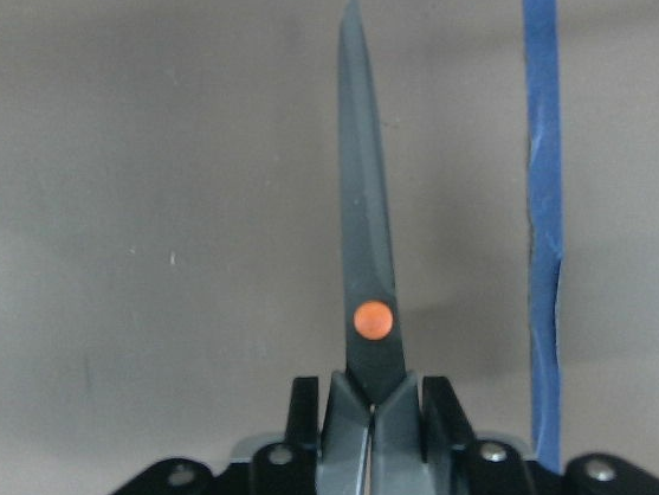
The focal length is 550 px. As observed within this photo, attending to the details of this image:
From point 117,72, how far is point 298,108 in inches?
2.28

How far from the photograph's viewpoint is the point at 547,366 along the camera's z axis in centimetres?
19.0

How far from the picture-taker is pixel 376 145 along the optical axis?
0.492 feet

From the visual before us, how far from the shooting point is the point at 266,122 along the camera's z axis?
0.176 m

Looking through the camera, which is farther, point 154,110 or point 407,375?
point 154,110

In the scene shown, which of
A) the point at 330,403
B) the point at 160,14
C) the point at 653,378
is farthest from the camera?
the point at 653,378

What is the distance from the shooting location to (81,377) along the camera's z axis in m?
0.189

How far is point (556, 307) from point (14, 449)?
0.642ft

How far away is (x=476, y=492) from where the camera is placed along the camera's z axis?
0.322 ft

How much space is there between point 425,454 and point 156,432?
0.325 ft

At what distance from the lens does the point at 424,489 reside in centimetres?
14.4

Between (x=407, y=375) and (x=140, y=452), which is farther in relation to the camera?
(x=140, y=452)

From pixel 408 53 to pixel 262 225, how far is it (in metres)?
0.072

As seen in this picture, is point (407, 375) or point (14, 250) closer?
point (407, 375)

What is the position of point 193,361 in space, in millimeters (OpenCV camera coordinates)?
(-47, 39, 188)

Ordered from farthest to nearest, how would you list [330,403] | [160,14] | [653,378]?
1. [653,378]
2. [160,14]
3. [330,403]

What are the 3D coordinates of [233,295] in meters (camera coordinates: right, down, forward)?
(-0.032, 0.016, 0.185)

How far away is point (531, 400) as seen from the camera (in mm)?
191

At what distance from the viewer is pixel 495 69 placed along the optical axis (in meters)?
0.174

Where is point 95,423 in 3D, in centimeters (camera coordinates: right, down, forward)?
(-8.2, 6.2, 19.1)

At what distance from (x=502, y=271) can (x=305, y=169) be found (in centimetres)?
7.4

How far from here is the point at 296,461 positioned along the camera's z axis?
0.114 meters

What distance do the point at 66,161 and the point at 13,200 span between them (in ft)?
0.072
